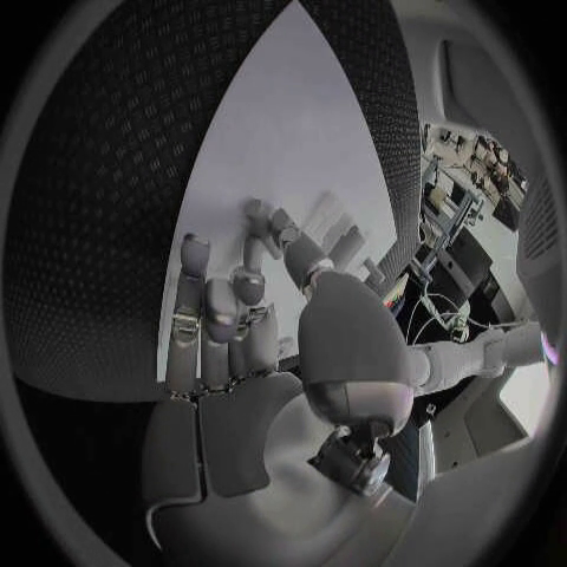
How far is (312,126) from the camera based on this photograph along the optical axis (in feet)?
0.307

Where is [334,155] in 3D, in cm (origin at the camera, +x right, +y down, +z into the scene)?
(4.9, -8.9, 11.6)

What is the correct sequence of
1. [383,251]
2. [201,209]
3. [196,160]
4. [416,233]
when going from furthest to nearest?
[416,233] → [383,251] → [201,209] → [196,160]

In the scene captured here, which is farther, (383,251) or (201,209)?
(383,251)

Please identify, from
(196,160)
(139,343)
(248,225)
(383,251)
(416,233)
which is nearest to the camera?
(196,160)

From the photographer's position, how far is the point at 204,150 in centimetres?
7.7

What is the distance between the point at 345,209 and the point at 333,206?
35 mm

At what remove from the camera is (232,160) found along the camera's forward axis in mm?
88

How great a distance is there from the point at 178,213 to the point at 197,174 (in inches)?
1.15

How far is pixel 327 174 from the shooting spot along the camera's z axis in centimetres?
12.5

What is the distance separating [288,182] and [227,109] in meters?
0.064

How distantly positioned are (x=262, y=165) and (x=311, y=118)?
4.6 cm

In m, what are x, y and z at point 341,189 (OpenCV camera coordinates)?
(0.064, -0.076, 0.143)

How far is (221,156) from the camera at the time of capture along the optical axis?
0.084 metres

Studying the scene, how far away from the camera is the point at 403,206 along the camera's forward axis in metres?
0.234

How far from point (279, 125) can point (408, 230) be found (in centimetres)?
40.4

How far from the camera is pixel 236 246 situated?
13.2 centimetres

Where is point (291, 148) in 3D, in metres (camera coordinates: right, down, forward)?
(0.009, -0.078, 0.099)

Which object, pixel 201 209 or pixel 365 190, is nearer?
pixel 201 209

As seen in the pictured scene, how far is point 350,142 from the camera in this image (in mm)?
112

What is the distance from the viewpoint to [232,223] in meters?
0.118

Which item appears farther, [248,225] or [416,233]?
[416,233]

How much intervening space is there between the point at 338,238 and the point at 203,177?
138mm
